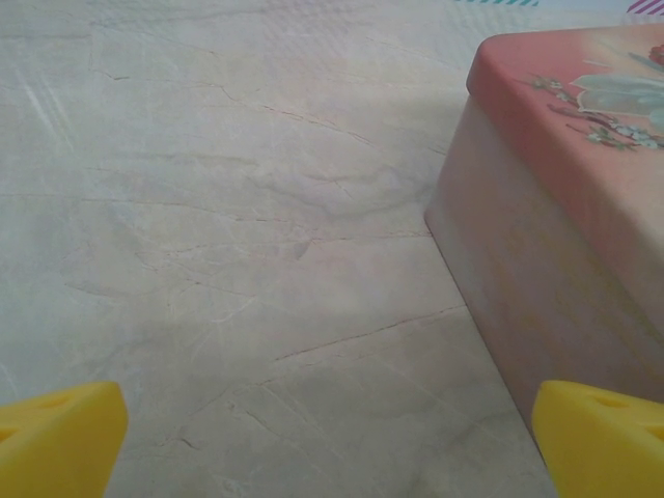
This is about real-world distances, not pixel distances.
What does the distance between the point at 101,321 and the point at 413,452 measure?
0.126 metres

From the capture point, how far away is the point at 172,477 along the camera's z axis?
128 millimetres

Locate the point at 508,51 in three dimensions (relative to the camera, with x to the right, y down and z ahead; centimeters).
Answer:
(5.9, -6.4, 13.0)

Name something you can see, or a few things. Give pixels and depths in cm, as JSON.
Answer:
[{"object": "tin", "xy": [560, 239], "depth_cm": 10.6}]

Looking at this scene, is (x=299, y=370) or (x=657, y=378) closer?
(x=657, y=378)

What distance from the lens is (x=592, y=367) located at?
102mm

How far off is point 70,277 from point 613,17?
0.470 metres

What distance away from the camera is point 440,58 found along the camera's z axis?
0.297 meters

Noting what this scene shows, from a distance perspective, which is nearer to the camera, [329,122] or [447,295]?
[447,295]

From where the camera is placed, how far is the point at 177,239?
0.606 feet

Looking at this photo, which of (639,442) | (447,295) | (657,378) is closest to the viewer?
(639,442)

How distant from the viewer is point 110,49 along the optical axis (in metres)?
0.279

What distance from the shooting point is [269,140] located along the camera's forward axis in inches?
9.05

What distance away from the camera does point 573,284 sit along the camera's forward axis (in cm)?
10.4

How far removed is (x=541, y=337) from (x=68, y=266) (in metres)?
0.183

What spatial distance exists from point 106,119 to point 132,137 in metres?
0.024

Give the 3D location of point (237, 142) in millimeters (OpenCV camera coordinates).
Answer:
(-50, -60, 227)

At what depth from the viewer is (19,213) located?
0.188 metres
